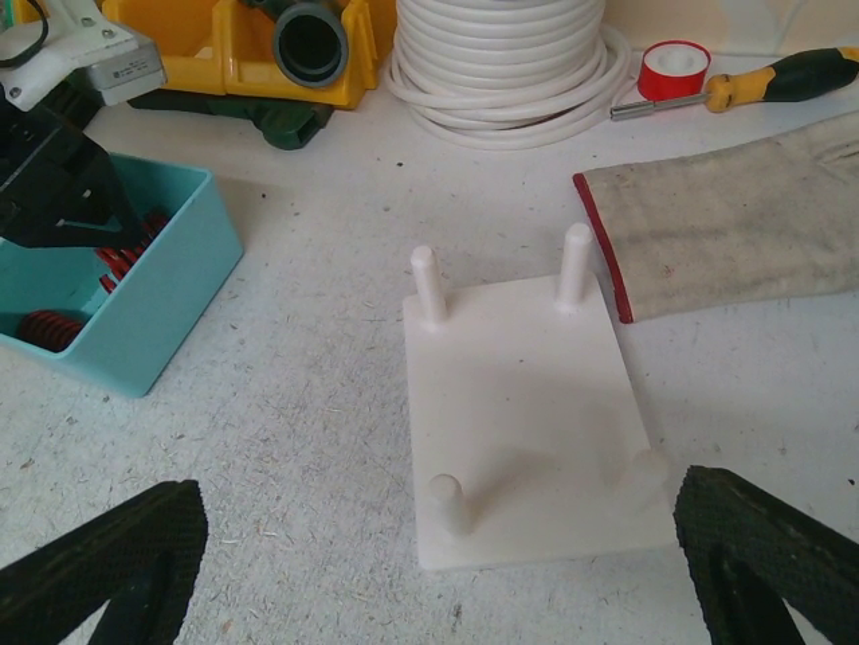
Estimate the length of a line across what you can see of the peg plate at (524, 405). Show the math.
Actual span ~ 16.0 cm
Edges: (520, 280), (548, 561)
Apparent span = sqrt((548 - 520)**2 + (561 - 280)**2) = 282 px
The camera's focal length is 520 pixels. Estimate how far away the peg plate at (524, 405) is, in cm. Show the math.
Depth = focal length * actual span / apparent span = 520 * 16.0 / 282 = 29.5 cm
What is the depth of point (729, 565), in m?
0.080
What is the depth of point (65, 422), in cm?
32.5
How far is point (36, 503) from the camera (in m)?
0.298
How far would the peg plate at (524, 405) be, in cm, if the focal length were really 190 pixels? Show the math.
Depth = focal length * actual span / apparent span = 190 * 16.0 / 282 = 10.8 cm
